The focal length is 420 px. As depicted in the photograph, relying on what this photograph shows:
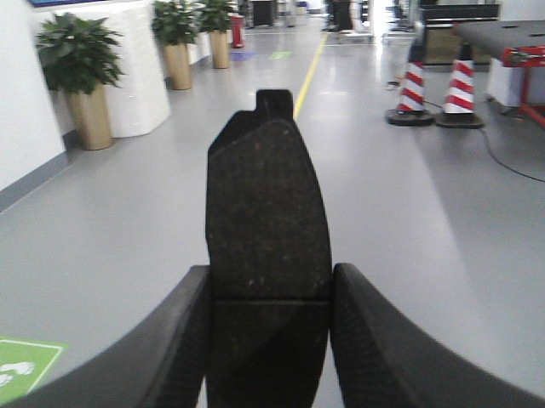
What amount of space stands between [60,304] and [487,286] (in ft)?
5.664

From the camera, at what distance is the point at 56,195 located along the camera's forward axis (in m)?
2.629

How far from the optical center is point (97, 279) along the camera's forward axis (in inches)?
72.42

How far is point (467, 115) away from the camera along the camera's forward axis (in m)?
3.535

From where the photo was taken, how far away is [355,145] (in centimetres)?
317.4

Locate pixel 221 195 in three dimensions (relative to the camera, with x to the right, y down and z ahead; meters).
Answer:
(-0.015, 0.001, 0.125)

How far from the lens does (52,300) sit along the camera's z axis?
1.730 metres

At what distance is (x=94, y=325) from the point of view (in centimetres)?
158.9

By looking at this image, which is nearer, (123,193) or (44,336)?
(44,336)

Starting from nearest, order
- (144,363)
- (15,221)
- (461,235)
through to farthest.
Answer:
(144,363) < (461,235) < (15,221)

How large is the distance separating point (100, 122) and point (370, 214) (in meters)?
2.224

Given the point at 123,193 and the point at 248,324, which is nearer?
the point at 248,324

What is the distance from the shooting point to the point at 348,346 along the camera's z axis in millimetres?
103

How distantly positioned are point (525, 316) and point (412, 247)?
1.754ft

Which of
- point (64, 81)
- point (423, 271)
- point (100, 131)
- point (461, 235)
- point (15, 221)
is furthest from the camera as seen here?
point (100, 131)

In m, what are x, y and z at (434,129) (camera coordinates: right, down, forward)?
(1.340, -0.501, 3.448)

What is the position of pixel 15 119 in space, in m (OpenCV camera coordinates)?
(-1.553, -0.437, 2.586)

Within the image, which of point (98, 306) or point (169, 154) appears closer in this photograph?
point (98, 306)

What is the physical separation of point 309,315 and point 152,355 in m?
0.053

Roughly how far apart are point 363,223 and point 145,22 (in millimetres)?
2712

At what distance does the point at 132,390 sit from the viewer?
0.224 feet

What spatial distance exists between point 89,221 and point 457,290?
73.09 inches

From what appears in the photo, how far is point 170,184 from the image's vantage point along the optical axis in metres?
2.672
